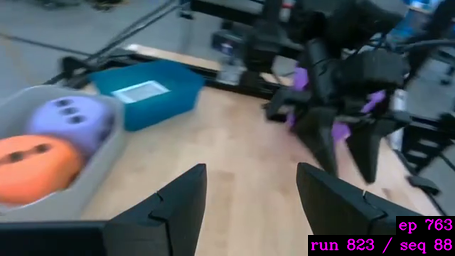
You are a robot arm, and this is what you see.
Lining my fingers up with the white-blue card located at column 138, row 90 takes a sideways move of 19 cm left.
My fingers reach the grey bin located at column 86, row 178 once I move 18 cm left, 9 cm down and 14 cm forward.
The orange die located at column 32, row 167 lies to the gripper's left.
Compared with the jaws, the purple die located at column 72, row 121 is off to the left.
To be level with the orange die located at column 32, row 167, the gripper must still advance 10 cm.
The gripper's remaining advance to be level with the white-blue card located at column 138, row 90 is 36 cm.
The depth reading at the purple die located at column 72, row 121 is 29 cm.
